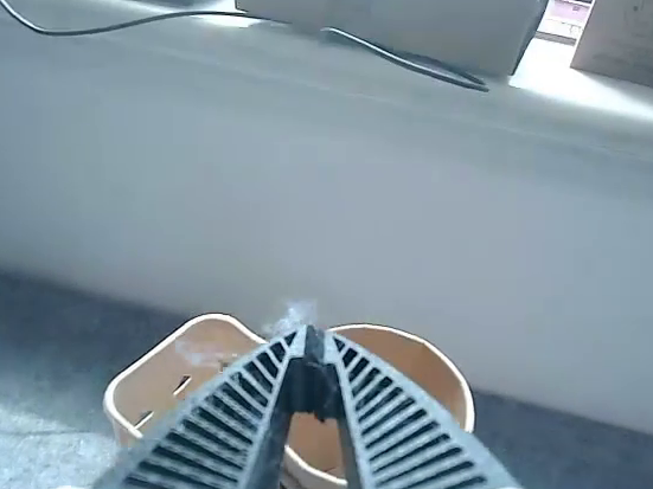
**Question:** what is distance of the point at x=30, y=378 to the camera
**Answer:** approximately 42.7 cm

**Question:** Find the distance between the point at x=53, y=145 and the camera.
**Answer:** approximately 44.6 cm

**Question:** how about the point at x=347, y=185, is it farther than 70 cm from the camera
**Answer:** no

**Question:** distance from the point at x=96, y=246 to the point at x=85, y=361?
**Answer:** approximately 10.4 cm

